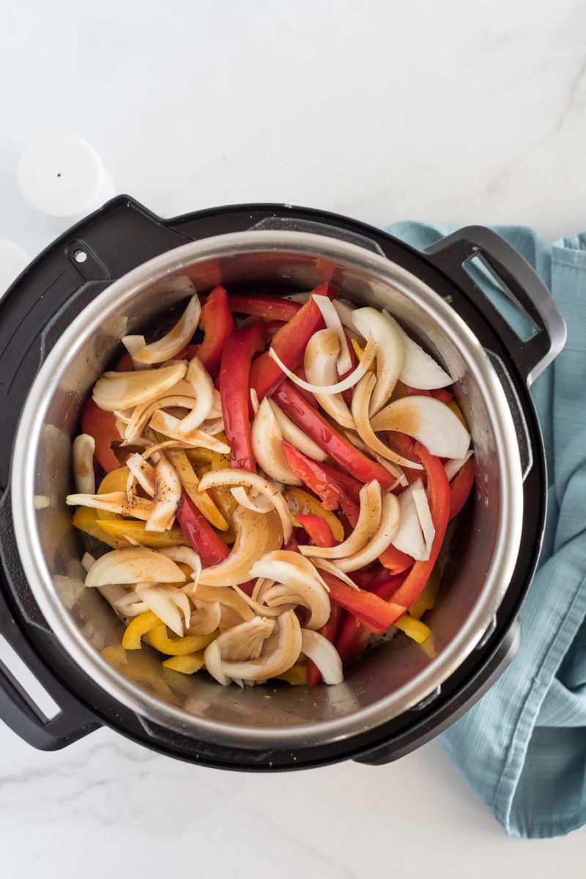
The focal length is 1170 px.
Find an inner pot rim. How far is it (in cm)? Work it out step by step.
Pixel: (29, 512)
Opposite edges: (43, 363), (489, 617)
Apparent size = √((489 - 43)² + (617 - 363)²) = 513 px
Physical size ≈ 24.2 cm
Depth = focal length · physical size / apparent size = 1170 · 24.2 / 513 = 55.2 cm
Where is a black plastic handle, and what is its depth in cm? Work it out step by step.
Pixel: (453, 703)
Opposite edges: (367, 765), (520, 641)
Apparent size = √((520 - 367)² + (765 - 641)²) = 197 px
Physical size ≈ 9.6 cm
Depth = focal length · physical size / apparent size = 1170 · 9.6 / 197 = 57.0 cm
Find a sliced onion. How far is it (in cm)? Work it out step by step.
Pixel: (383, 352)
Opposite edges: (374, 309), (386, 402)
Apparent size = √((386 - 374)² + (402 - 309)²) = 94 px
Physical size ≈ 4.7 cm
Depth = focal length · physical size / apparent size = 1170 · 4.7 / 94 = 58.5 cm
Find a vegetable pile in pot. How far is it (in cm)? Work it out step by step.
Pixel: (271, 485)
Opposite edges: (127, 647), (404, 334)
Apparent size = √((404 - 127)² + (647 - 334)²) = 418 px
Physical size ≈ 21.2 cm
Depth = focal length · physical size / apparent size = 1170 · 21.2 / 418 = 59.3 cm
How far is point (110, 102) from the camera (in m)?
0.690
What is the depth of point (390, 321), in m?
0.586
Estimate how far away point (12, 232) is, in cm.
68.4
